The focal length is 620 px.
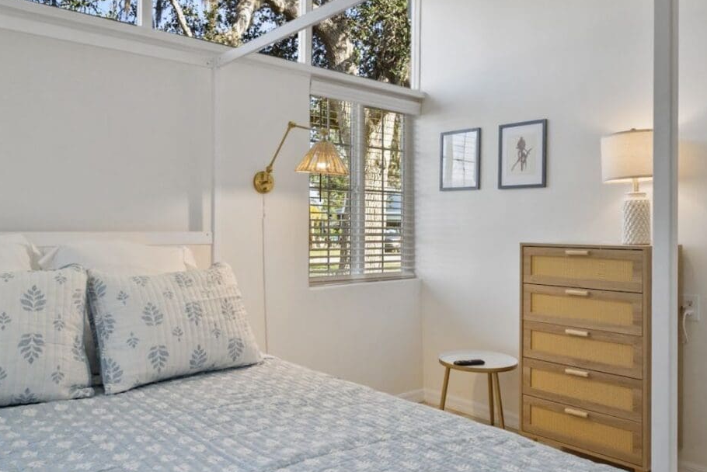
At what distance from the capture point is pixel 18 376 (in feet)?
5.68

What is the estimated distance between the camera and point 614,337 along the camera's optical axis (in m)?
2.75

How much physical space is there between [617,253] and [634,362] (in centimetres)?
47

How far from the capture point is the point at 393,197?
410cm

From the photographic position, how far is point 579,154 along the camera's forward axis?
10.9 feet

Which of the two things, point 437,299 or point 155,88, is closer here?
point 155,88

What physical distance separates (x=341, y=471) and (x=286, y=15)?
2.93 m

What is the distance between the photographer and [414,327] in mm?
4089

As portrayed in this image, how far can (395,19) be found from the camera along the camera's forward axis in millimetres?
4165

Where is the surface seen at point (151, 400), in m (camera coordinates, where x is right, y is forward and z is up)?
(-0.61, 1.84, -0.50)

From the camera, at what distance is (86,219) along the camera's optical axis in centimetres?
259

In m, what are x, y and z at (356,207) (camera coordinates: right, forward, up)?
(0.02, 3.87, 0.18)

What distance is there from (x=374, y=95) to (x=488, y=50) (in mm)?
735

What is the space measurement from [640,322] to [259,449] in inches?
75.0

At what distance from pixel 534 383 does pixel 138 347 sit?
6.45ft

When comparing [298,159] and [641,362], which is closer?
[641,362]

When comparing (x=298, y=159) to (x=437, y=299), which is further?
(x=437, y=299)

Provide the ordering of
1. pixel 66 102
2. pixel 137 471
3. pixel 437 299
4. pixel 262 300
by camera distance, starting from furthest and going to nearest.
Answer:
pixel 437 299
pixel 262 300
pixel 66 102
pixel 137 471

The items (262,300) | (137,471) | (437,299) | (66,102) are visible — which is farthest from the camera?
(437,299)

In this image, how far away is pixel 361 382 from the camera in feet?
12.3

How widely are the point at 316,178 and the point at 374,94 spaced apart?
720 mm

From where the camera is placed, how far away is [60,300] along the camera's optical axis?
1879mm

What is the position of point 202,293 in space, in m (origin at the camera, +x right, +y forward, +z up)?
(-0.54, 2.20, -0.21)
